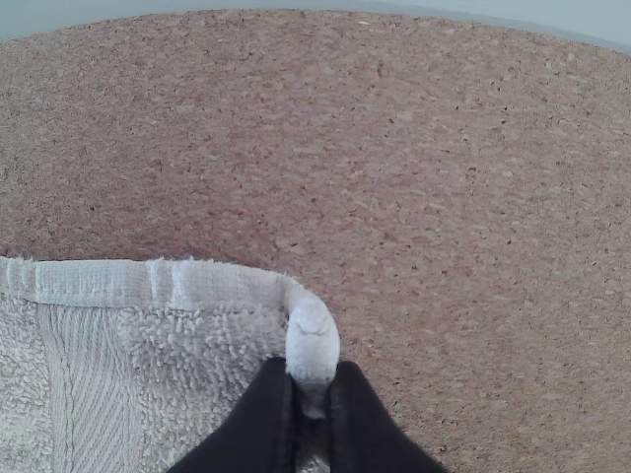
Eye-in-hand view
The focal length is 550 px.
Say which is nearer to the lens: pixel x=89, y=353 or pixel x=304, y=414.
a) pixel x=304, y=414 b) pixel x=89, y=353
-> a
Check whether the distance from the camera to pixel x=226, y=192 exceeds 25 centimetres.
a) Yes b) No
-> b
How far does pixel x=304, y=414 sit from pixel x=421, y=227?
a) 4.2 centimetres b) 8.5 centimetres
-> a
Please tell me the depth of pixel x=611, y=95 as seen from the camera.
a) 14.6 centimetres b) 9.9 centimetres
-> b
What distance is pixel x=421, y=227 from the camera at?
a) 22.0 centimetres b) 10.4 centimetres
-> b
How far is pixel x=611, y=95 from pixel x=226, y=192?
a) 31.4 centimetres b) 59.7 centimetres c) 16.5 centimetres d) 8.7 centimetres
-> d
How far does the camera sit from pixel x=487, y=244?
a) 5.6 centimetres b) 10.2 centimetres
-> b
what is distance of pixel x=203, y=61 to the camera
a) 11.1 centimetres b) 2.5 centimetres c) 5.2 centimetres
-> a
